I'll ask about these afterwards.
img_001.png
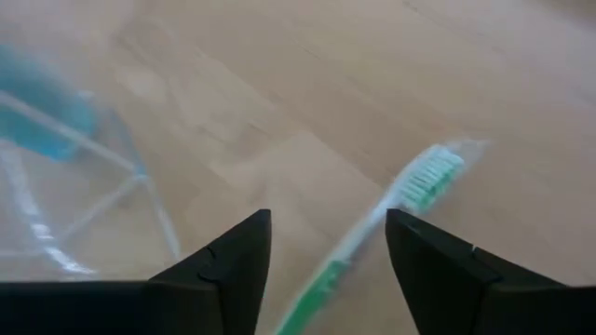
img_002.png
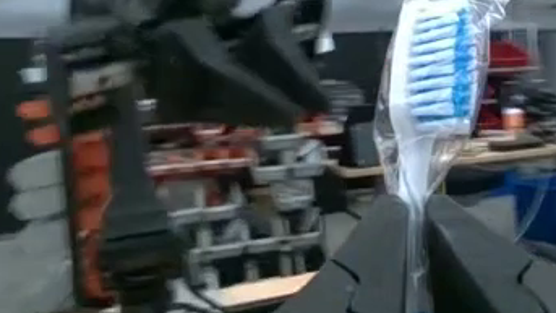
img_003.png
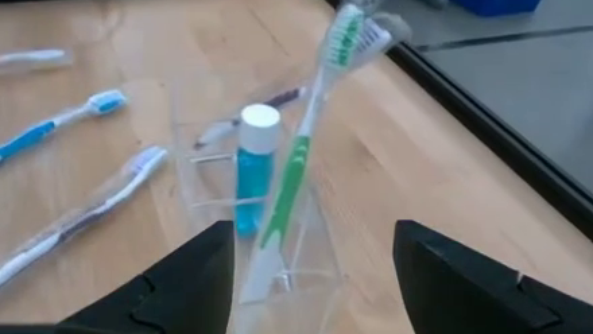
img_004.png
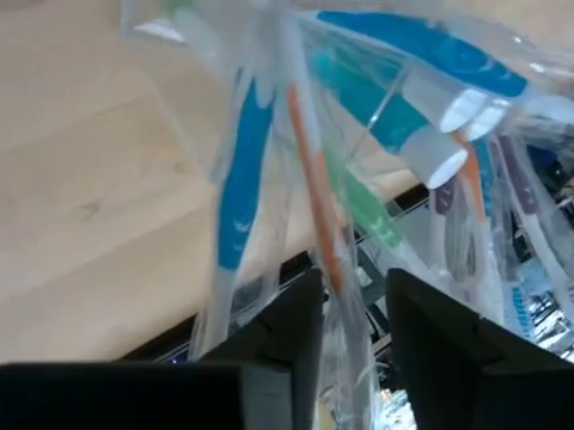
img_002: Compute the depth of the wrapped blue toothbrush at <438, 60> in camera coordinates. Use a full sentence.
The distance between the lens and the wrapped blue toothbrush at <438, 60> is 107 mm.
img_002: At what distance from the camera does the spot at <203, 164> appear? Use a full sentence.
The spot at <203, 164> lies at roughly 2146 mm from the camera.
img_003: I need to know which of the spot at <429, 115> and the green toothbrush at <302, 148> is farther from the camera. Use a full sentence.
Between the spot at <429, 115> and the green toothbrush at <302, 148>, the more distant from the lens is the spot at <429, 115>.
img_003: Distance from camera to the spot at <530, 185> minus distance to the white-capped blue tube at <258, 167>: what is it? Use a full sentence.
Depth-wise, the spot at <530, 185> exceeds the white-capped blue tube at <258, 167> by 128 mm.
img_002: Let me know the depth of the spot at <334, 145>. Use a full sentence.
From where the picture was taken, the spot at <334, 145> is about 2231 mm away.
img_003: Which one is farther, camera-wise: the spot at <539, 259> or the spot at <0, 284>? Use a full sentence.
Comparing the spot at <0, 284> and the spot at <539, 259>, the more distant object is the spot at <539, 259>.
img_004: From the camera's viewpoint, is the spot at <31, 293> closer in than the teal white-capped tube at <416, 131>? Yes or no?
No.
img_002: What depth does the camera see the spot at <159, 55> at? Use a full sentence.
Measured from the camera, the spot at <159, 55> is 275 mm away.
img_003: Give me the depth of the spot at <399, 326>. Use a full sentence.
Along the camera's viewing axis, the spot at <399, 326> is 268 mm out.
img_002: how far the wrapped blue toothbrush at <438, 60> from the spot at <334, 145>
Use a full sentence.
The estimated distance from the spot at <334, 145> to the wrapped blue toothbrush at <438, 60> is 2134 mm.
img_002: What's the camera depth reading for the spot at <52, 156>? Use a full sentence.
Seen from the camera, the spot at <52, 156> lies at a depth of 2528 mm.
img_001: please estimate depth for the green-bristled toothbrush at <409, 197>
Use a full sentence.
The green-bristled toothbrush at <409, 197> appears at a camera distance of 120 mm.
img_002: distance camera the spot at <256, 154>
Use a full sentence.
The spot at <256, 154> lies at roughly 2176 mm from the camera.
